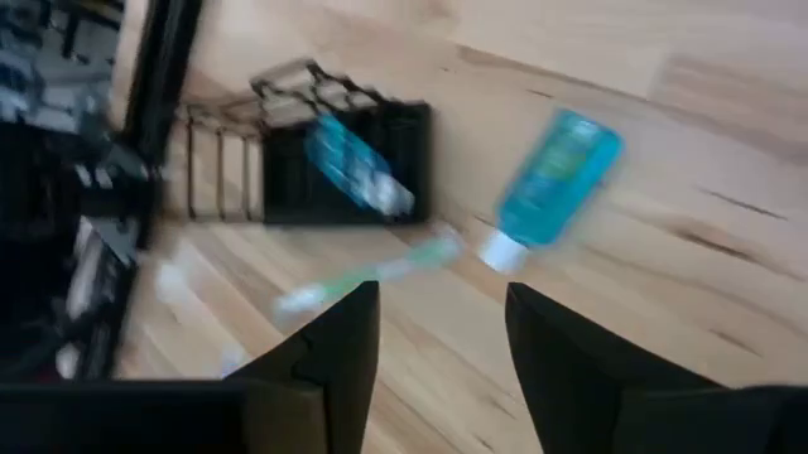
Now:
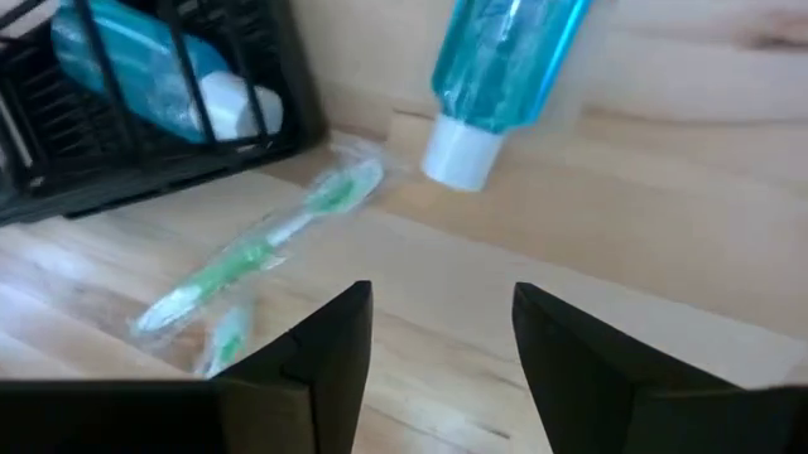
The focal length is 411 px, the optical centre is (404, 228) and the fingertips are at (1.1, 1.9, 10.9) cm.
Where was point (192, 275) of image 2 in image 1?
[323, 282]
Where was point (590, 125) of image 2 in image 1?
[587, 257]
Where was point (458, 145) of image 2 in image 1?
[503, 247]
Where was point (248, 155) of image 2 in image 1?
[385, 220]
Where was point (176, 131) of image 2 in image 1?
[353, 198]
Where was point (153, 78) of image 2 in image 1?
[350, 167]
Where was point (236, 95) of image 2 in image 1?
[391, 188]
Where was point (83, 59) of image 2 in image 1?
[318, 150]
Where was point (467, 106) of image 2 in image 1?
[513, 228]
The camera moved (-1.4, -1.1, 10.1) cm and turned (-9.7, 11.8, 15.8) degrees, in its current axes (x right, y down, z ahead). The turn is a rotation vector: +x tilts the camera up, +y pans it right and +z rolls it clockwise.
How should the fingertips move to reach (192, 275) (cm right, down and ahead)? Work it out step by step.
Same point in image 1: (323, 282)
Lens distortion: small
Corrected for the turn = (323, 282) rotated by (9.7, -11.8, -15.8) degrees = (242, 247)
Parallax in x = 242 − 192 = 50 px
Pixels from centre = 242 − 404 = -162 px
Depth = (focal length × move right − pixels from centre × move ahead) / parallax = (411 × (-1.4) − (-162) × 10.1) / 50 = (-575.4 − (-1636.2)) / 50 = 1060.8 / 50 = 21.2 cm
Right of the camera = (x − centre x) × depth / focal length = (192 − 404) × 21.2 / 411 = -10.9 cm
Down from the camera = (y − centre y) × depth / focal length = (275 − 228) × 21.2 / 411 = 2.4 cm
From the fingertips = (right, down, depth) − fingertips = (-10.9, 2.4, 21.2) − (1.1, 1.9, 10.9) = (-12.0, 0.5, 10.3) cm
Is that point where the fingertips would close? no
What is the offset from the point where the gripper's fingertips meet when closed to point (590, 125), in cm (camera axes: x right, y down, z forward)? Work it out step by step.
Same point in image 1: (587, 257)
Lens distortion: small
Corrected for the turn = (587, 257) rotated by (9.7, -11.8, -15.8) degrees = (487, 151)
Parallax in x = 487 − 590 = -103 px
Pixels from centre = 487 − 404 = 83 px
Depth = (focal length × move right − pixels from centre × move ahead) / parallax = (411 × (-1.4) − 83 × 10.1) / (-103) = (-575.4 − 838.3) / (-103) = -1413.7 / (-103) = 13.7 cm
Right of the camera = (x − centre x) × depth / focal length = (590 − 404) × 13.7 / 411 = 6.2 cm
Down from the camera = (y − centre y) × depth / focal length = (125 − 228) × 13.7 / 411 = -3.4 cm
From the fingertips = (right, down, depth) − fingertips = (6.2, -3.4, 13.7) − (1.1, 1.9, 10.9) = (5.1, -5.3, 2.8) cm
Is that point where the fingertips would close? no
